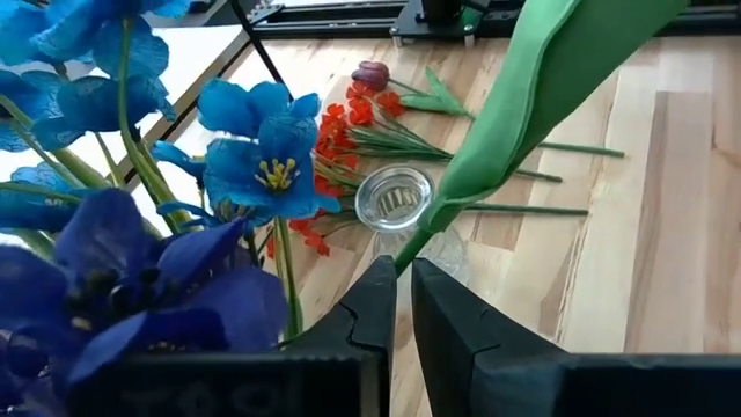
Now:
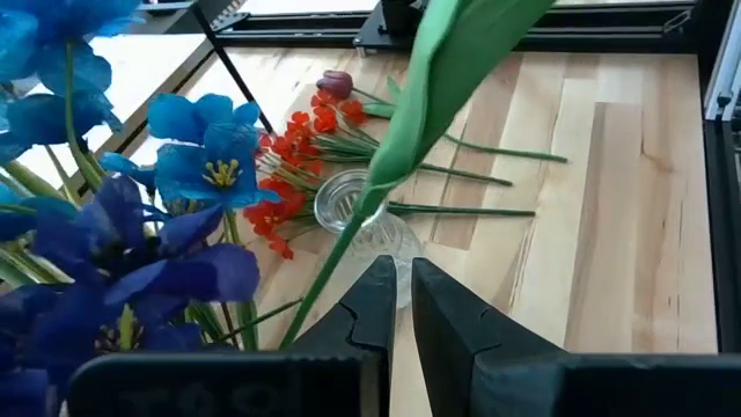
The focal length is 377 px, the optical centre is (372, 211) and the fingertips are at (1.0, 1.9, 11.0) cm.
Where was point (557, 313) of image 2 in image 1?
[614, 319]
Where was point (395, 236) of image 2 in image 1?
[439, 236]
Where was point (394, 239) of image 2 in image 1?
[437, 239]
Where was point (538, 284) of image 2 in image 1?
[592, 287]
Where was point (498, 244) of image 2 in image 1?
[546, 245]
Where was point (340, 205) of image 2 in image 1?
[382, 202]
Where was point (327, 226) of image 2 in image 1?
[369, 223]
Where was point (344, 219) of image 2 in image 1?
[386, 217]
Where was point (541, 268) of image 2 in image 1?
[595, 270]
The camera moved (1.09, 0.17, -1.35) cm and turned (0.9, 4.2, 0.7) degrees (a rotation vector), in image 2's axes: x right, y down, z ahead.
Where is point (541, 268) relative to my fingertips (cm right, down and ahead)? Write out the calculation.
In image 1: (595, 270)
Lens distortion: small, but there's too little parallax to triangulate reliably
Depth: about 32.1 cm
Right of the camera = (x - centre x) * depth / focal length = (541 - 372) * 32.1 / 377 = 14.4 cm
Down from the camera = (y - centre y) * depth / focal length = (268 - 211) * 32.1 / 377 = 4.9 cm
From the fingertips = (right, down, depth) - fingertips = (14.4, 4.9, 32.1) - (1.0, 1.9, 11.0) = (13.4, 3.0, 21.1) cm
Between the fingers? no
